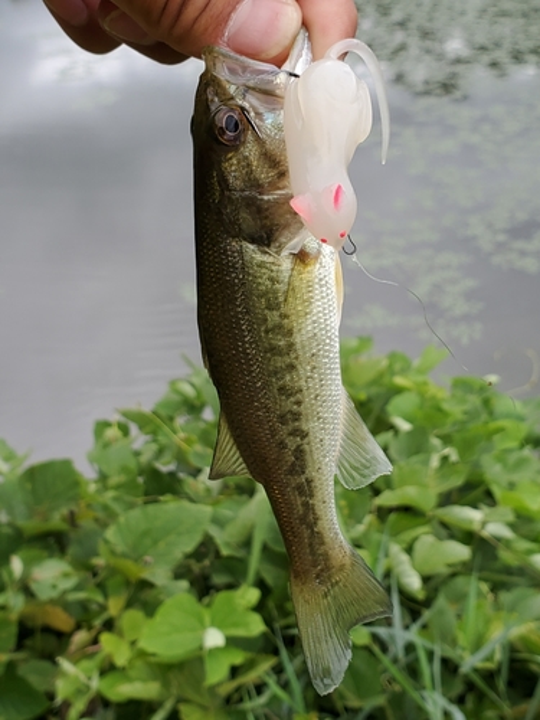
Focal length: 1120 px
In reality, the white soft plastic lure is 3.0 cm wide.
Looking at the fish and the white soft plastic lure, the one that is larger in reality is the fish.
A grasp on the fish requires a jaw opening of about 4.3 cm.
